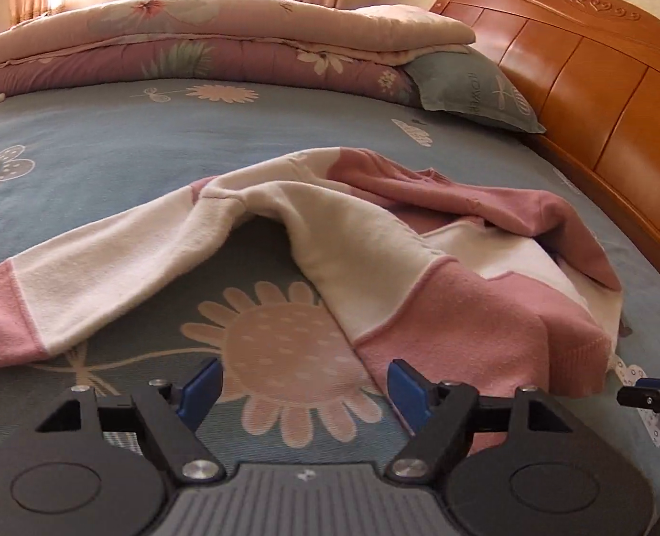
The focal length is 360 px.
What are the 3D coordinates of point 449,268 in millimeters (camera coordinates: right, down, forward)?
(78, 0, 224)

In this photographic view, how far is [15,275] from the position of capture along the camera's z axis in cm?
19.0

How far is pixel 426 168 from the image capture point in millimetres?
527

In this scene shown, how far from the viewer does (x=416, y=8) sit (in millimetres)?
909

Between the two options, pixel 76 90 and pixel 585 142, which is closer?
pixel 76 90

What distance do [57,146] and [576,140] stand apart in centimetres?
115.7

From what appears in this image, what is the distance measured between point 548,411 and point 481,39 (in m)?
1.457

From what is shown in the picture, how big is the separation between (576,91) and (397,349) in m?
1.029

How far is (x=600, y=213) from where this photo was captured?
685 millimetres

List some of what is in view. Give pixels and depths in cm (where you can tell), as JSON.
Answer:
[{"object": "blue flowered bedsheet", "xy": [94, 159], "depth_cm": 34.8}, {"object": "rolled pink floral quilt", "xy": [195, 40], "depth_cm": 65.2}, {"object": "blue-grey pillow", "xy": [467, 88], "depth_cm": 77.5}, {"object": "wooden headboard", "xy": [596, 83]}]

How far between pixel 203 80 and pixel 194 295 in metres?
0.667

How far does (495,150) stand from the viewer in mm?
754

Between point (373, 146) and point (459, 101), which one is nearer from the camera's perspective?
point (373, 146)

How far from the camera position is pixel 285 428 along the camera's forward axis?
186 millimetres

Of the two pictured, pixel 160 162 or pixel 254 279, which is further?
pixel 160 162

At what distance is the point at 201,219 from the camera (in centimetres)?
23.0

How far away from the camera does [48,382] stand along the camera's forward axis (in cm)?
15.5

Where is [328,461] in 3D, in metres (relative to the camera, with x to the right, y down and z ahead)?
(0.000, 0.106, 0.176)
